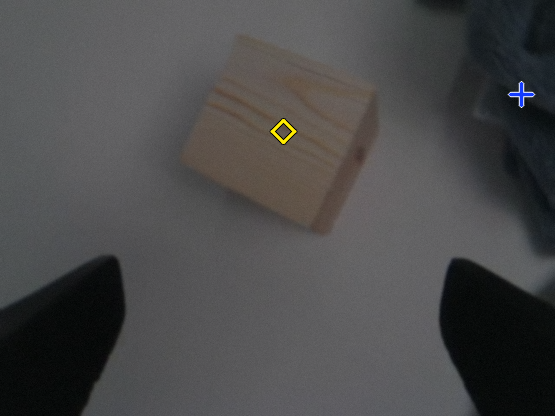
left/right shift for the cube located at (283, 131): Right 0.3 cm
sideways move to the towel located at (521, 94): Right 11.0 cm
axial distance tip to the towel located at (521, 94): 9.6 cm
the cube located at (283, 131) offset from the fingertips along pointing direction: 10.7 cm
